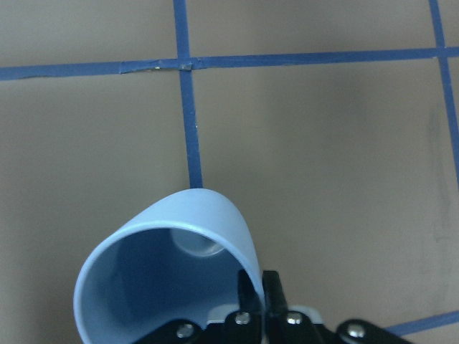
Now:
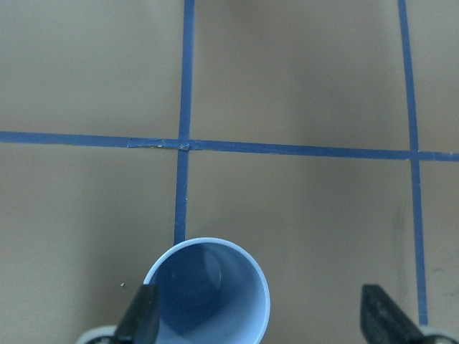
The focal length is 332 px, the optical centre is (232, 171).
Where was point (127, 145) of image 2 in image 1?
[118, 72]
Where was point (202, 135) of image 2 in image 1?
[204, 51]
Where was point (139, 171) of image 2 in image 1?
[137, 100]
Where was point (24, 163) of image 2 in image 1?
out of view
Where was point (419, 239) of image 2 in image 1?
[456, 143]
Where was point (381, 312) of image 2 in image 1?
on the gripper
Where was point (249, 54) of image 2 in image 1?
out of view
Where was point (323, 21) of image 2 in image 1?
out of view
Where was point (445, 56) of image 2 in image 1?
out of view
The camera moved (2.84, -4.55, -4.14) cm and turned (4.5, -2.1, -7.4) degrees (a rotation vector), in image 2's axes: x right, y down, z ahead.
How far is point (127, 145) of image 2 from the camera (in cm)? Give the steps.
Same point in image 1: (118, 72)
Lens distortion: small
Corrected for the turn = (118, 72) rotated by (-4.5, 2.1, 7.4) degrees = (145, 88)
Disparity in y = 88 - 145 = -57 px
Pixels from centre = 88 - 171 = -83 px
Depth = (focal length · move down - pixels from centre · move ahead) / disparity = (332 · (-4.55) - (-83) · (-4.14)) / (-57) = (-1510.6 - 343.62) / (-57) = -1854.22 / (-57) = 32.5 cm
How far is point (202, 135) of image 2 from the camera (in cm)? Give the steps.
Same point in image 1: (204, 51)
Lens distortion: small
Corrected for the turn = (204, 51) rotated by (-4.5, 2.1, 7.4) degrees = (230, 78)
Disparity in y = 78 - 135 = -57 px
Pixels from centre = 78 - 171 = -93 px
Depth = (focal length · move down - pixels from centre · move ahead) / disparity = (332 · (-4.55) - (-93) · (-4.14)) / (-57) = (-1510.6 - 385.02) / (-57) = -1895.62 / (-57) = 33.3 cm
